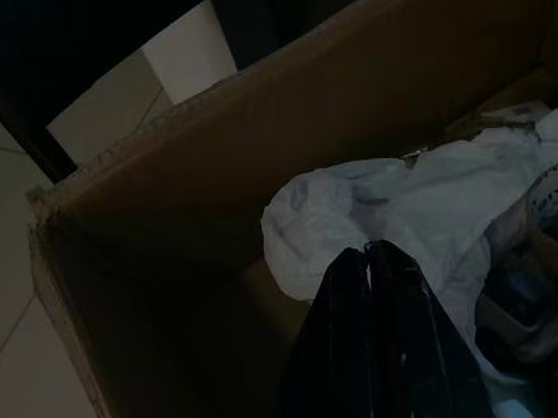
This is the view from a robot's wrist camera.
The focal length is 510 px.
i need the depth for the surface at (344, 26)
The camera sees the surface at (344, 26) at a depth of 326 millimetres.
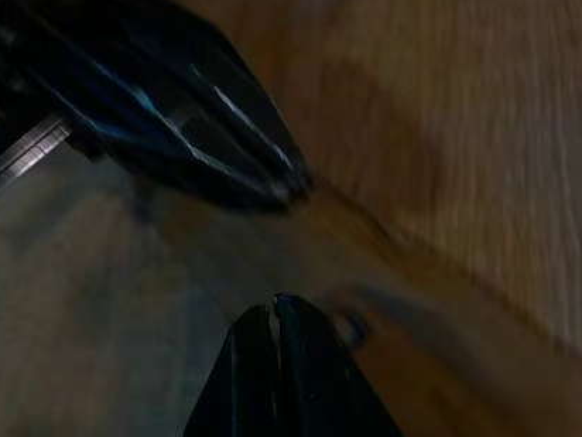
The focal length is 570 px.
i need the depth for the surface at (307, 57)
The camera sees the surface at (307, 57) at a depth of 235 millimetres.
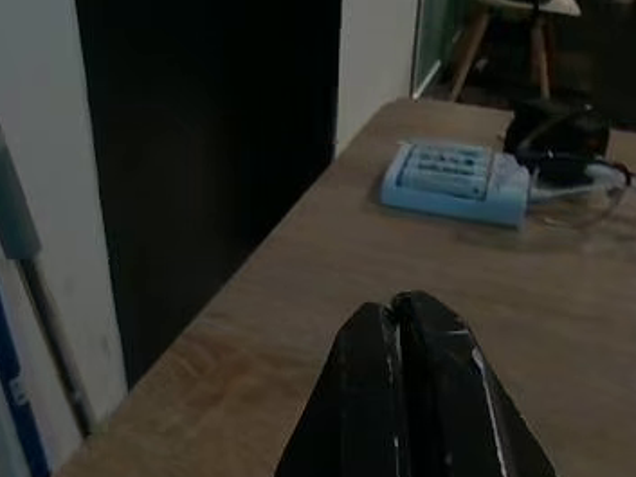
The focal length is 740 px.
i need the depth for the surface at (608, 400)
The camera sees the surface at (608, 400) at a depth of 296 millimetres.
